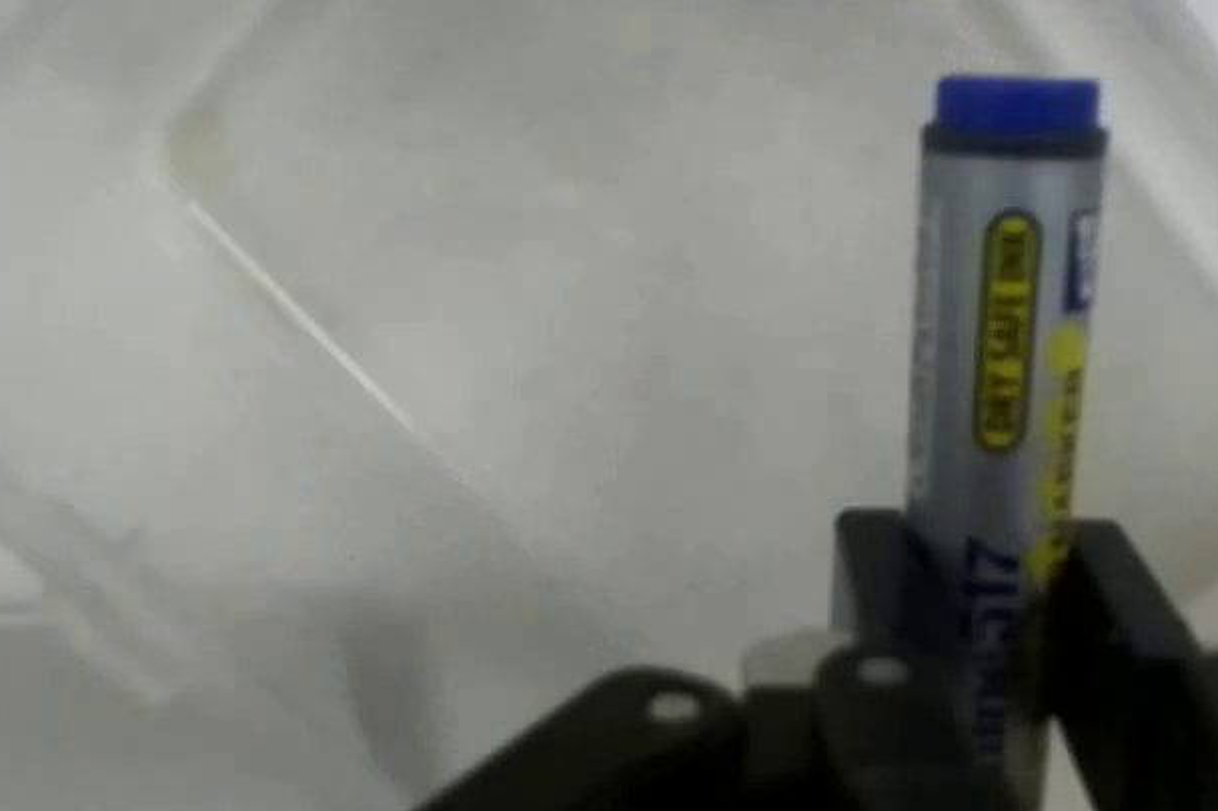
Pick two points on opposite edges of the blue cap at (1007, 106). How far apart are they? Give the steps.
Actual span ≈ 1.6 cm
Edges: (937, 104), (1099, 110)
Apparent span = sqrt((1099 - 937)^2 + (110 - 104)^2) = 162 px
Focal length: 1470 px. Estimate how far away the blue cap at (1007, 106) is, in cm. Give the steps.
Distance = focal length * actual span / apparent span = 1470 * 1.6 / 162 = 14.5 cm
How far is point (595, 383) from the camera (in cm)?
22.4
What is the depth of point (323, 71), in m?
0.20
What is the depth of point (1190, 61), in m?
0.20
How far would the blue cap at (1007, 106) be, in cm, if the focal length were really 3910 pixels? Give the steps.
Distance = focal length * actual span / apparent span = 3910 * 1.6 / 162 = 38.6 cm
